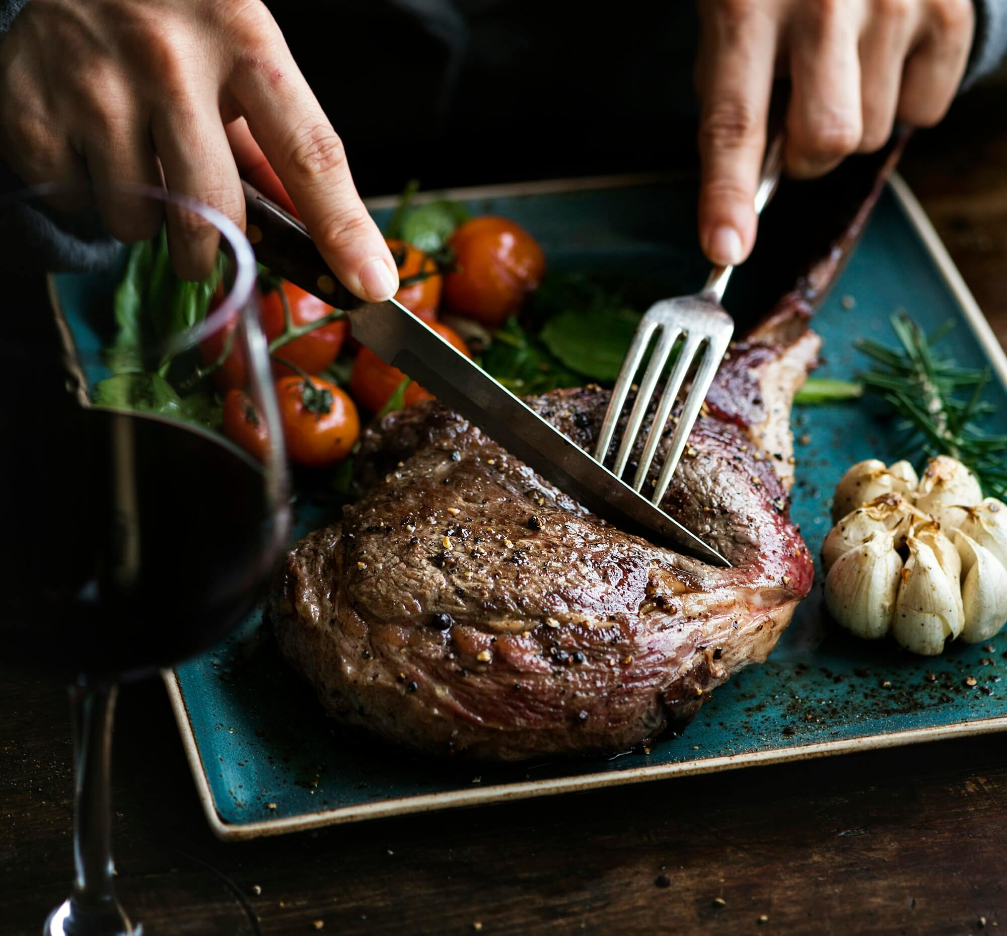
Input: Tell me the distance from the camera to the knife seen at <459, 379>. No need to be exact. Answer in a sentence.
Output: Measured from the camera, the knife seen at <459, 379> is 431 millimetres away.
Input: What's the camera depth reading for the garlic clove seen at <925, 603>? No need to be exact. Answer in a sentence.
Output: The estimated depth of the garlic clove seen at <925, 603> from the camera is 426 millimetres.
Input: Would you say the steak seen at <550, 573> lies more than 600 millimetres from where the camera is?
Output: nope
Input: From where this photo was taken, how far away is the fork seen at <697, 338>? No need to be exact. Answer in a sentence.
Output: In camera coordinates, the fork seen at <697, 338> has a depth of 468 millimetres.
Input: Not the pixel distance, the real one: how far is the fork seen at <697, 338> from the knife seen at <459, 379>? No need to be exact. Answer in a sentence.
Output: Measured point to point, the fork seen at <697, 338> and the knife seen at <459, 379> are 80 millimetres apart.
Input: Camera-to-spot at pixel <467, 437> range? No need to be exact. Answer in a sentence.
Output: Measured from the camera, the spot at pixel <467, 437> is 443 millimetres away.
Input: Camera-to-spot at pixel <10, 632> range? No need to be exact. Answer in a sentence.
Output: The distance from the camera to the spot at pixel <10, 632> comes out to 328 millimetres.
